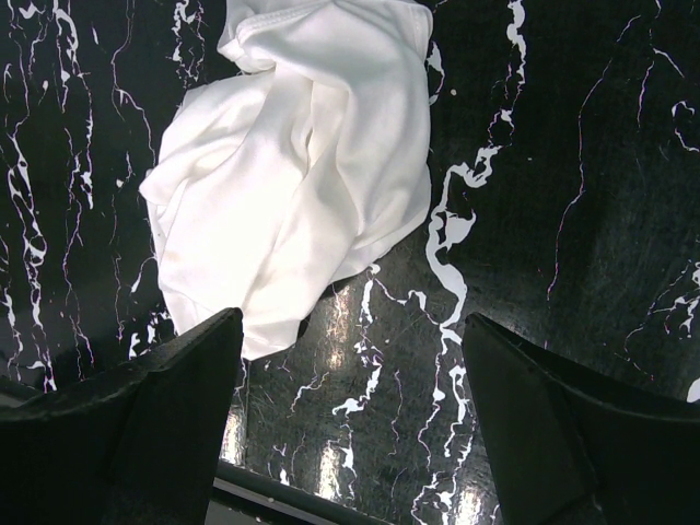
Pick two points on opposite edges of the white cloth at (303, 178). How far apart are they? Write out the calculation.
True size ~ 14.5 cm
Endpoints: (148, 177), (429, 180)
Apparent size = sqrt((429 - 148)**2 + (180 - 177)**2) = 281 px
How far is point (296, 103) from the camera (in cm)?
19.2
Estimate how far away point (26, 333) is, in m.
0.369
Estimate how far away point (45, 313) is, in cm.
35.4
